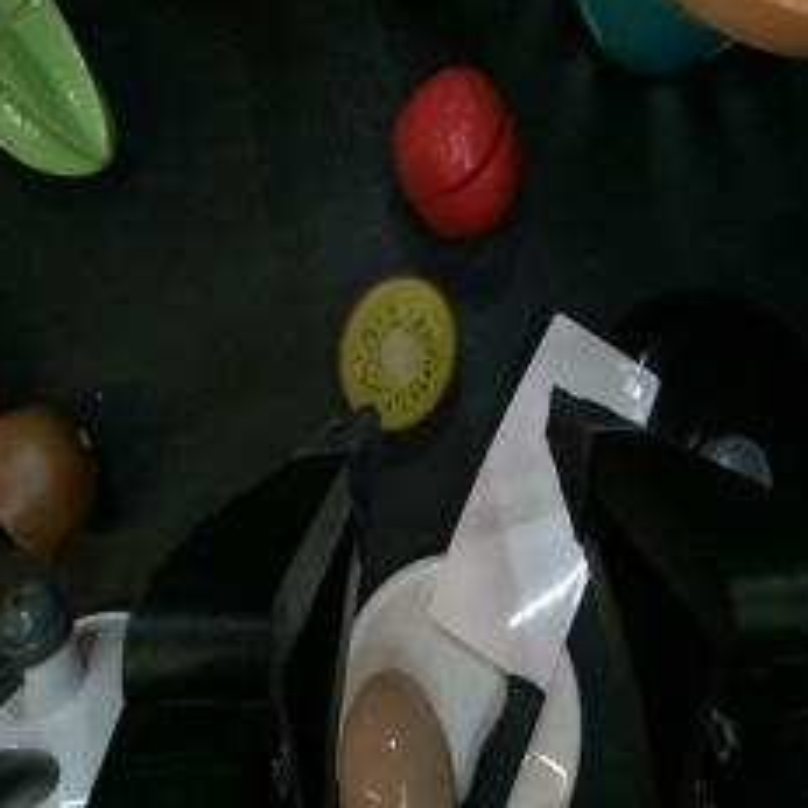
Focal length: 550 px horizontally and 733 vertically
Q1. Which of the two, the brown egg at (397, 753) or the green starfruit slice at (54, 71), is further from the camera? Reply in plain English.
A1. Of the brown egg at (397, 753) and the green starfruit slice at (54, 71), the more remote from the camera is the green starfruit slice.

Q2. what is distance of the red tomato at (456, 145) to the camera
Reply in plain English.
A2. The camera's distance to the red tomato at (456, 145) comes out to 24.0 cm.

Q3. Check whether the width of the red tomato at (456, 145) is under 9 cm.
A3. yep

